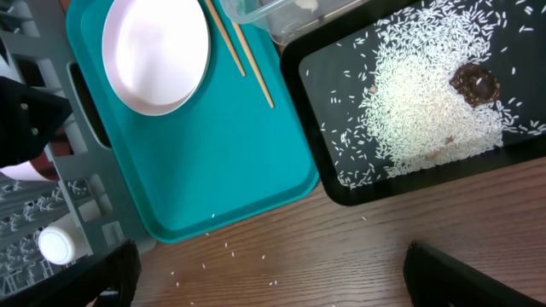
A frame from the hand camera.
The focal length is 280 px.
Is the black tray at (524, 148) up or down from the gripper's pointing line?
down
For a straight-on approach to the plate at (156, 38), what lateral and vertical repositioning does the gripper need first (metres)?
left 0.17 metres, up 0.06 metres
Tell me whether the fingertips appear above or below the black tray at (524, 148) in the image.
below
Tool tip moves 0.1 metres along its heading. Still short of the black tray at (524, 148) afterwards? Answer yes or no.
yes
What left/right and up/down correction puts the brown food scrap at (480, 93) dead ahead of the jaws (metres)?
right 0.20 metres, up 0.02 metres
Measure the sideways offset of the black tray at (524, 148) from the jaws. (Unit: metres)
right 0.24 metres
